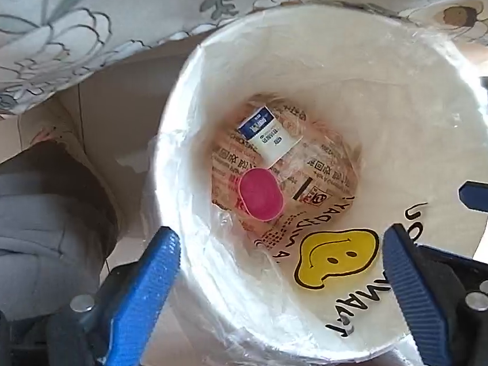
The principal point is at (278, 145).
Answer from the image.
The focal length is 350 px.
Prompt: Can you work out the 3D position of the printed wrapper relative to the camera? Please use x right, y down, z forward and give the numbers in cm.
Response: (5.6, 4.3, 46.2)

